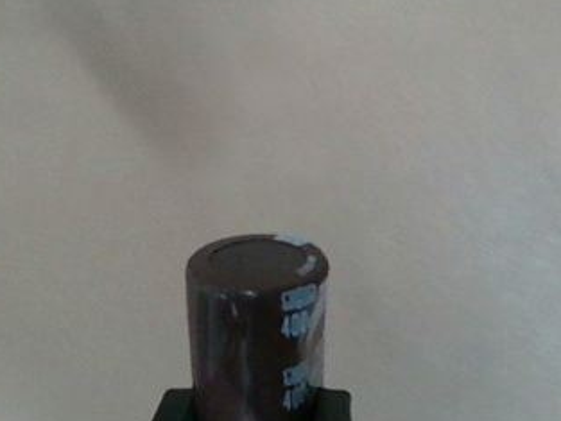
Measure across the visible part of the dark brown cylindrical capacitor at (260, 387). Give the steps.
Physical size ≈ 2.6 cm
Edge pixels: (194, 387), (314, 387)
Apparent size = 314 − 194 = 120 px
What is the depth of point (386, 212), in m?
0.276
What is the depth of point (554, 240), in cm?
27.7
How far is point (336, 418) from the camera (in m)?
0.146
